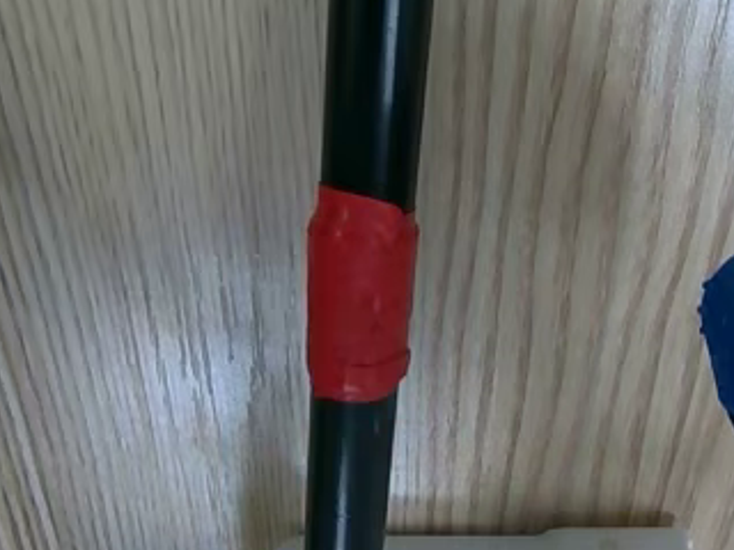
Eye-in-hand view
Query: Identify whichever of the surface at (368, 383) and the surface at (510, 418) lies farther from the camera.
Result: The surface at (510, 418)
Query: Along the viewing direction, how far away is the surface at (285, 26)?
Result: About 11.8 centimetres
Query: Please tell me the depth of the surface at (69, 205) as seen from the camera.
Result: About 13.3 centimetres
